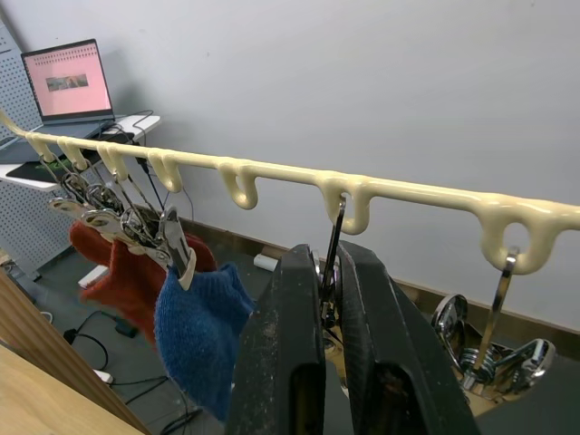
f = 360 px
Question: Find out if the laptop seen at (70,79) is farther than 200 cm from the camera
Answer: no

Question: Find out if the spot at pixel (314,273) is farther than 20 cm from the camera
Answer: no

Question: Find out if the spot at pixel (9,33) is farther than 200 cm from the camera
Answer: no

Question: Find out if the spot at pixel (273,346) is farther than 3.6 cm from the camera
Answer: yes

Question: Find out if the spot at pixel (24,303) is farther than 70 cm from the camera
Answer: no

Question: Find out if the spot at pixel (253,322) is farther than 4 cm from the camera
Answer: yes

